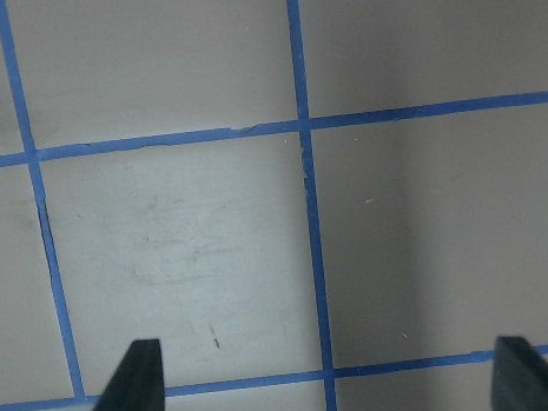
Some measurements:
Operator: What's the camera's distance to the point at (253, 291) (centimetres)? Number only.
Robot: 49.2
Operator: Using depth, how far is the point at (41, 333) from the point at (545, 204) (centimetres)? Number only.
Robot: 46.8
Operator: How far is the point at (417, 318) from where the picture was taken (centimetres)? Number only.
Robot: 49.7
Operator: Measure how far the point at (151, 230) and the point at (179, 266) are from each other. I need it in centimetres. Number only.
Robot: 4.1
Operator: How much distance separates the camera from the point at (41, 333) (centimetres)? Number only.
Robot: 49.4
